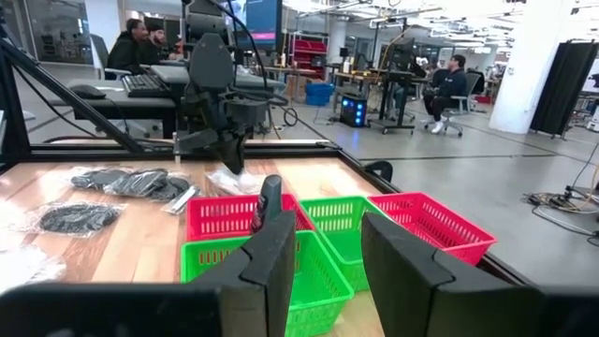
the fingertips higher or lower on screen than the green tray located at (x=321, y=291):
higher
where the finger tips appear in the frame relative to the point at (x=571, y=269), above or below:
above
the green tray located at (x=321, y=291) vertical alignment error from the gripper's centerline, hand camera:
down 7.6 inches
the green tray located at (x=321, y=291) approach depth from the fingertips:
6.9 inches
